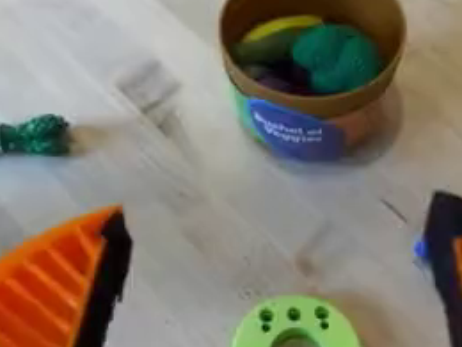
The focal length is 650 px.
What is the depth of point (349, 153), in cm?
55.0
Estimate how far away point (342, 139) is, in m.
0.50
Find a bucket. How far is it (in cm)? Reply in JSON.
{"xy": [311, 129], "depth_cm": 47.8}
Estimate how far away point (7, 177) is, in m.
0.54
